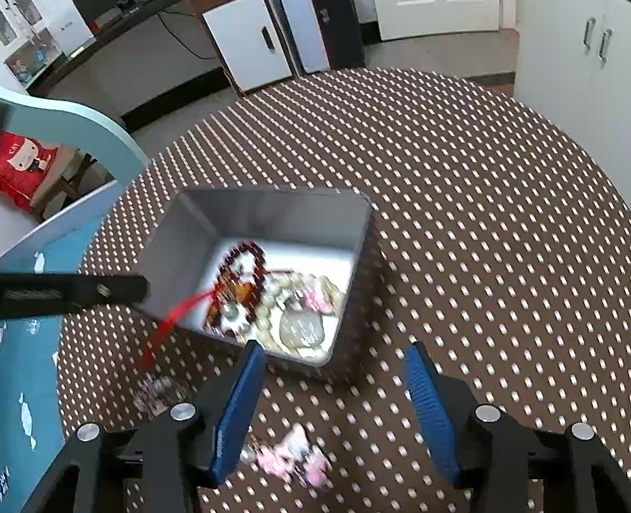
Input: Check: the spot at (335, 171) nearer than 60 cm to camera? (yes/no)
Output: yes
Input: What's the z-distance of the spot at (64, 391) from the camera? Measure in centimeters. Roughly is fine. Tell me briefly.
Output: The spot at (64, 391) is at a depth of 25 cm.
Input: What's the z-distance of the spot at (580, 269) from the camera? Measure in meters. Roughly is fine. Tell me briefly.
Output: The distance from the camera to the spot at (580, 269) is 0.18 m.
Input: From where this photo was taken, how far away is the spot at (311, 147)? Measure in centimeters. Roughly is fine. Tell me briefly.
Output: The spot at (311, 147) lies at roughly 31 cm from the camera.
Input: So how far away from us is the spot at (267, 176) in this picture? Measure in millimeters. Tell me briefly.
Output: Measured from the camera, the spot at (267, 176) is 304 mm away.
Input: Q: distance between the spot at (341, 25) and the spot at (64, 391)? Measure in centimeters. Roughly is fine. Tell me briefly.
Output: A string stretched from the spot at (341, 25) to the spot at (64, 391) would measure 167 cm.
